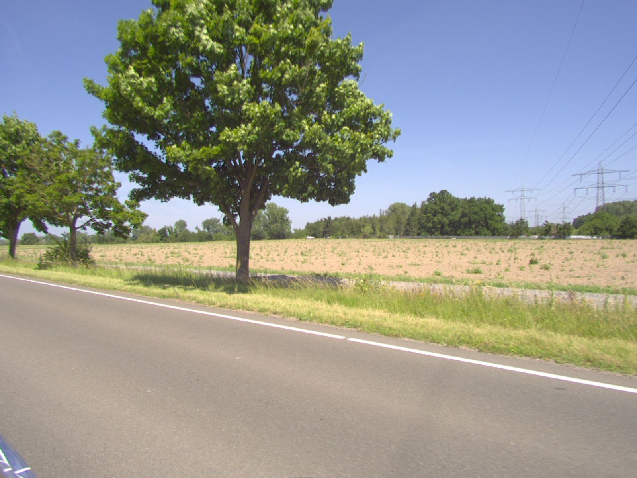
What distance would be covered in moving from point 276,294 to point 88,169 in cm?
1782

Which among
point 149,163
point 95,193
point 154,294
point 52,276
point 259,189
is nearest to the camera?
point 154,294

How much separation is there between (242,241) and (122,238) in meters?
16.7

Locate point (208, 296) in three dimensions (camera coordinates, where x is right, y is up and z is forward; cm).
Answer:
(-305, -154, 1090)

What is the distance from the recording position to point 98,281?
53.0 ft

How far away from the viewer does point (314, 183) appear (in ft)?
42.6

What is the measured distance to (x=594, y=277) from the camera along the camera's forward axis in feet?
60.1

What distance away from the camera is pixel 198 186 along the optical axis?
13.6 m

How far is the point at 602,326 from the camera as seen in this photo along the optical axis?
6.32m

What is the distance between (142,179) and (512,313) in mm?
13180

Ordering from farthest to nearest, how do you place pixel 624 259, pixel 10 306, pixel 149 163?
pixel 624 259, pixel 149 163, pixel 10 306

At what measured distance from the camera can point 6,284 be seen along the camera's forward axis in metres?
15.5

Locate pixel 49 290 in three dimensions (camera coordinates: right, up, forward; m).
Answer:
(-9.03, -1.69, 13.07)

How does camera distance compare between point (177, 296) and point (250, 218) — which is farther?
point (250, 218)

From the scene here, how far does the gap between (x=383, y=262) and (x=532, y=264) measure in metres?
11.1

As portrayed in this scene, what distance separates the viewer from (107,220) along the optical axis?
80.4 feet

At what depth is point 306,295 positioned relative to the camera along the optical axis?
10.5 metres

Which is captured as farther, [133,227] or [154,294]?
[133,227]

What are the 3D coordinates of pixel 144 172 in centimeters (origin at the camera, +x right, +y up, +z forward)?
(-596, 222, 1337)

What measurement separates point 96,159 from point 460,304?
21.9m

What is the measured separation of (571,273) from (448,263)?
1026 cm

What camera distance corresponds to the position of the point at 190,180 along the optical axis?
47.0ft

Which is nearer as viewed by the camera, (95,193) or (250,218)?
(250,218)
